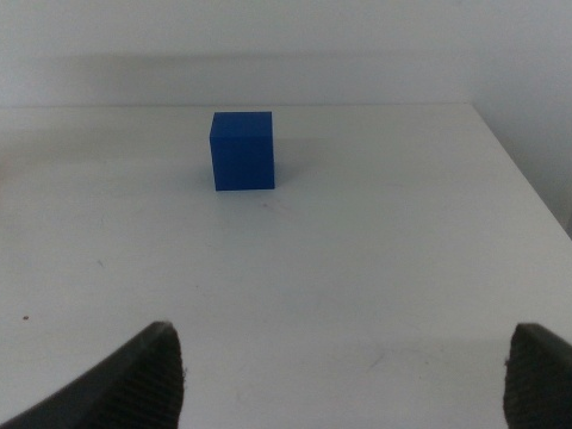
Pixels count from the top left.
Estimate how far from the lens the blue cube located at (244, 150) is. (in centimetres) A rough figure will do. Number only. 45
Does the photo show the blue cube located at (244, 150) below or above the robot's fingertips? Above
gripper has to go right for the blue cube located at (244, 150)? Nope
